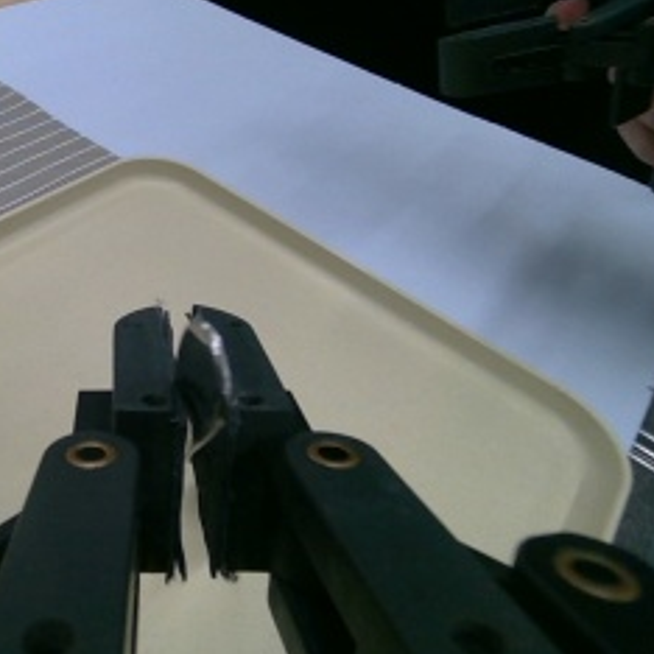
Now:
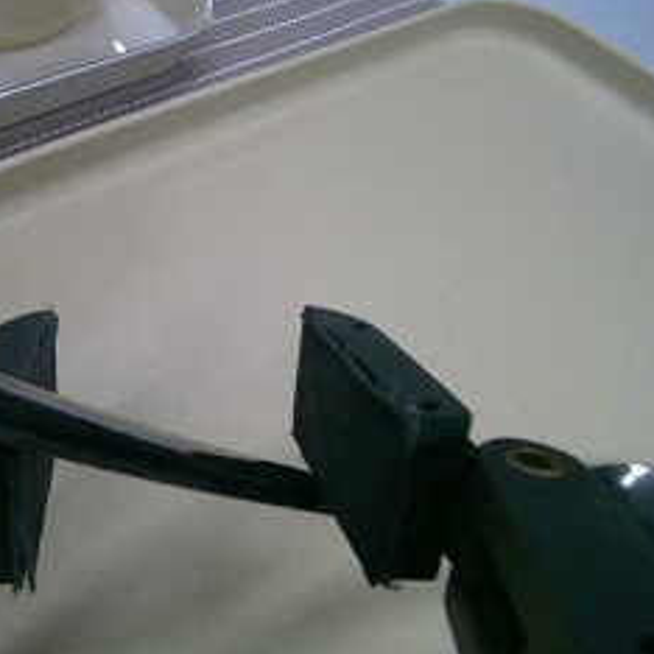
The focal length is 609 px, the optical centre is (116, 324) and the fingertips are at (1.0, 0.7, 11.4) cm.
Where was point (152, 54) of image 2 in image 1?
out of view
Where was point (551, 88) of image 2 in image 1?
[191, 212]
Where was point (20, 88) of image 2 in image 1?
out of view
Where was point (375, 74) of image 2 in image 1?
[63, 218]
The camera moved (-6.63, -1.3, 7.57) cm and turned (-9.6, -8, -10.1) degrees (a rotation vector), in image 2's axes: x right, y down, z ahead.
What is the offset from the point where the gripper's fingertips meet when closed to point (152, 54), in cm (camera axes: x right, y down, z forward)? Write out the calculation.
Match in image 1: out of view, so can't triangulate
Depth ≈ 19.6 cm
Right of the camera = (x - centre x) × depth / focal length = (152 - 116) × 19.6 / 609 = 1.2 cm
Down from the camera = (y - centre y) × depth / focal length = (54 - 324) × 19.6 / 609 = -8.7 cm
From the fingertips = (right, down, depth) - fingertips = (1.2, -8.7, 19.6) - (1.0, 0.7, 11.4) = (0.2, -9.4, 8.2) cm
Between the fingers? no
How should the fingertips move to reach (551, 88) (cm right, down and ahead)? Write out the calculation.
Match in image 1: (191, 212)
Lens distortion: small
With the camera's turn undone = (191, 212) rotated by (9.6, 8, 10.1) degrees = (314, 121)
Disparity in x = 314 - 551 = -237 px
Pixels from centre = 314 - 116 = 198 px
Depth = (focal length × move right - pixels from centre × move ahead) / disparity = (609 × (-6.63) - 198 × 7.57) / (-237) = (-4037.67 - 1498.86) / (-237) = -5536.53 / (-237) = 23.4 cm
Right of the camera ≈ 17.0 cm
Down from the camera ≈ -9.2 cm
From the fingertips = (right, down, depth) - fingertips = (17.0, -9.2, 23.4) - (1.0, 0.7, 11.4) = (16.0, -9.9, 12.0) cm
Between the fingers? no
